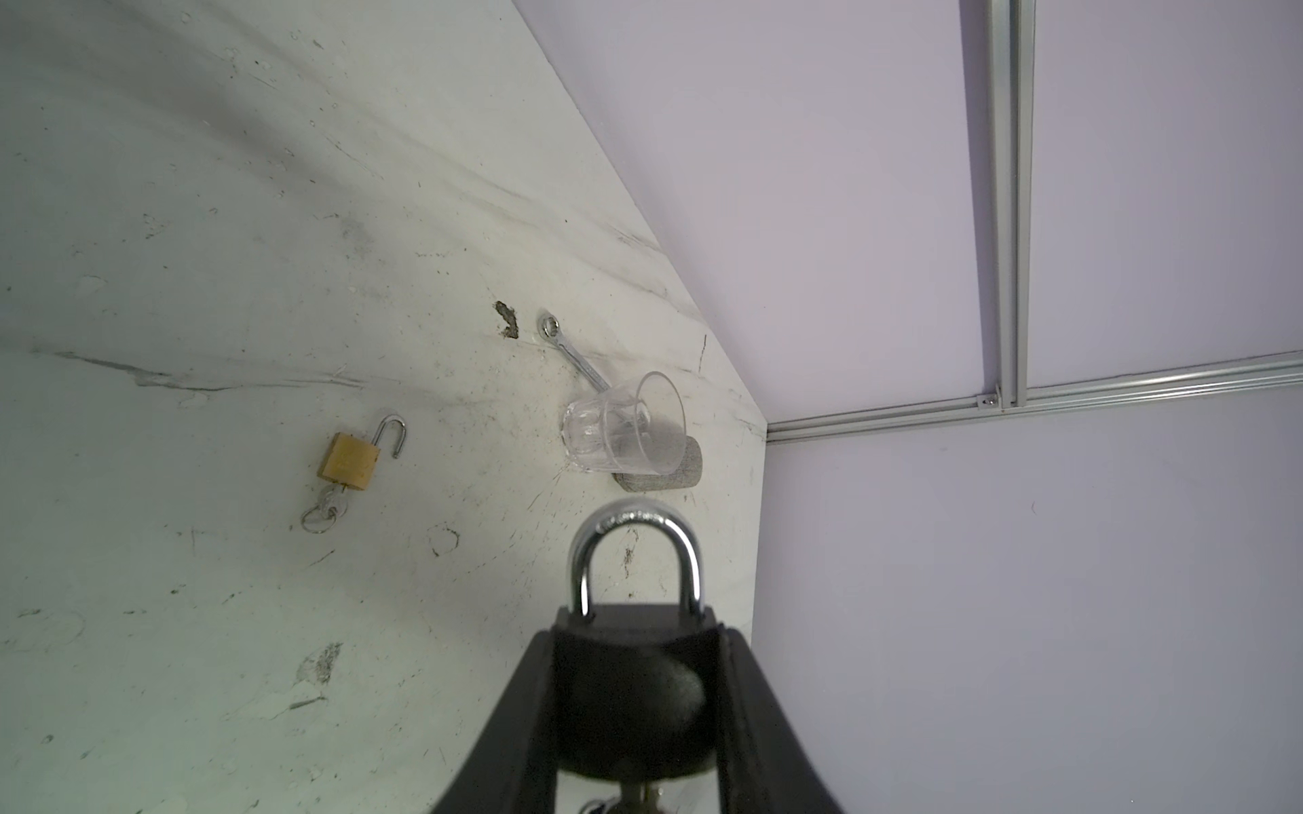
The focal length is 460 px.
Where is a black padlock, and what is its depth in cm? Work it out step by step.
Location: (635, 668)
Edge pixels: (555, 642), (719, 639)
Span in pixels = √((719 − 555)² + (642 − 639)²) = 164 px
Real span ≈ 3.2 cm
Distance from the camera = focal length × real span ÷ span in pixels = 460 × 3.2 ÷ 164 = 9.0 cm
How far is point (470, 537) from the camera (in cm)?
32.8
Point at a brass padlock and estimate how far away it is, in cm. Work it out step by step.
Location: (350, 456)
Edge pixels: (330, 481), (397, 415)
Span in pixels = √((397 − 330)² + (481 − 415)²) = 94 px
Real span ≈ 5.3 cm
Distance from the camera = focal length × real span ÷ span in pixels = 460 × 5.3 ÷ 94 = 25.9 cm
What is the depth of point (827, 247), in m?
0.60
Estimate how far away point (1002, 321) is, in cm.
60.1
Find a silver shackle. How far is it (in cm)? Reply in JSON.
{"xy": [635, 510], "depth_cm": 9.1}
